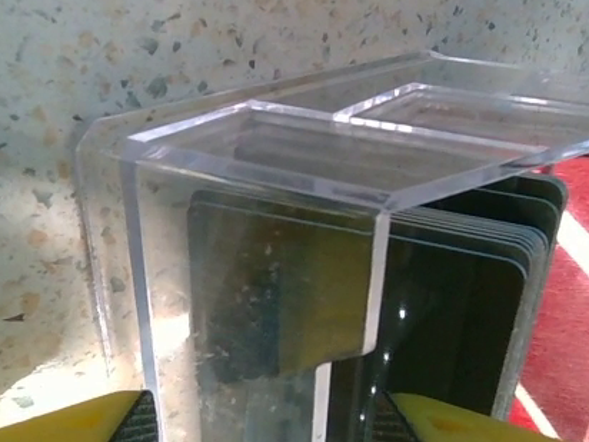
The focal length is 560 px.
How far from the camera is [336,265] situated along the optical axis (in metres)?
0.073

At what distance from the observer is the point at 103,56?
83 mm

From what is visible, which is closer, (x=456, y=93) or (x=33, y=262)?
(x=33, y=262)

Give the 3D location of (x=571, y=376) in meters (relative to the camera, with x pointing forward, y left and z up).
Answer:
(0.114, -0.055, -0.031)

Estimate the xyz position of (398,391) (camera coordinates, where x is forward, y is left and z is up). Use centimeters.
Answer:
(9.1, -1.7, -2.7)

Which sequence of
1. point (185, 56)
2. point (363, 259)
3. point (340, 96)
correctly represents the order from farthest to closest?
point (340, 96) > point (185, 56) > point (363, 259)

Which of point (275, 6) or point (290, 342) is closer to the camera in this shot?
point (290, 342)

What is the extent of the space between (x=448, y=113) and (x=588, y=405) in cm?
6.7

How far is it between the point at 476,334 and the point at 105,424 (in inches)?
2.14

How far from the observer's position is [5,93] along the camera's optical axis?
0.074m

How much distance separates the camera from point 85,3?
7.8 centimetres

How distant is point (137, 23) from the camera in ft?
0.279

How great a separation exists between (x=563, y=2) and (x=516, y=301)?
0.152m

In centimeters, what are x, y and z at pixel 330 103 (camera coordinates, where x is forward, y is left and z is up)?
(11.0, -0.7, 2.3)

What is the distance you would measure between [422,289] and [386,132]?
0.028 metres

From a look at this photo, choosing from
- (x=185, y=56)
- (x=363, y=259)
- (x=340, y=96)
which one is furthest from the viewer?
(x=340, y=96)

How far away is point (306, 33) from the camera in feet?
0.365

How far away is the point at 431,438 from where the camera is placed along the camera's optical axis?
7.3 centimetres

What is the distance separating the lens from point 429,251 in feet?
0.261

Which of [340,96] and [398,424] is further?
[340,96]

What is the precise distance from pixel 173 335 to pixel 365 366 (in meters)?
0.032

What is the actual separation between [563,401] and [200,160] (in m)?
0.090

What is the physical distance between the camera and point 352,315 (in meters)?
0.076
